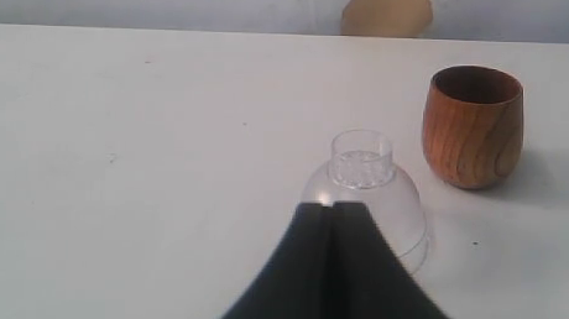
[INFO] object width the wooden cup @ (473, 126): 7.2 centimeters
